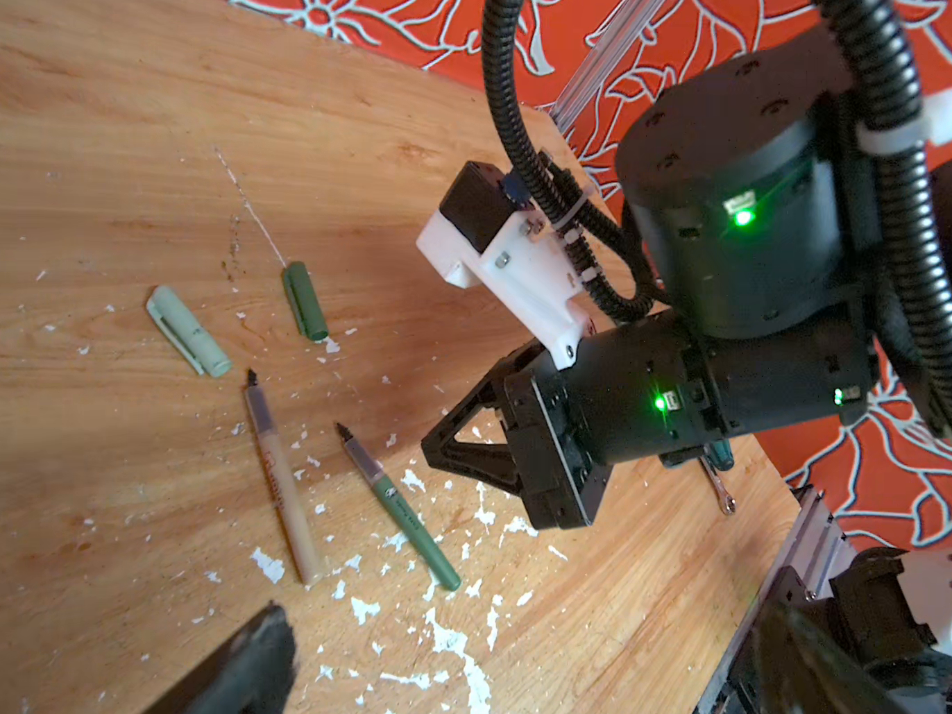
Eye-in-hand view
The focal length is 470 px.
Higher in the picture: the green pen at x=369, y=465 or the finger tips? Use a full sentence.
The green pen at x=369, y=465 is higher in the picture.
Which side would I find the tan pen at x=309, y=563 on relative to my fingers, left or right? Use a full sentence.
From the hand's current position, the tan pen at x=309, y=563 is to the left.
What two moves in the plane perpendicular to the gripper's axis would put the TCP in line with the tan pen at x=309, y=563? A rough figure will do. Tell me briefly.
Go 4 inches to the left and 5 inches down.
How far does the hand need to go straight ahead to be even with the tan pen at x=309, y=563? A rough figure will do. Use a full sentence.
Projected onto the approach axis, the distance from the fingertips to the tan pen at x=309, y=563 comes to 5 inches.
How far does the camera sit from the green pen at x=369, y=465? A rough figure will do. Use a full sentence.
In this image, the depth of the green pen at x=369, y=465 is roughly 12 inches.
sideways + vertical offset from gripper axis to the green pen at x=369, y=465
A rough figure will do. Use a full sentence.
The gripper should go 4 inches to the left and 4 inches down.
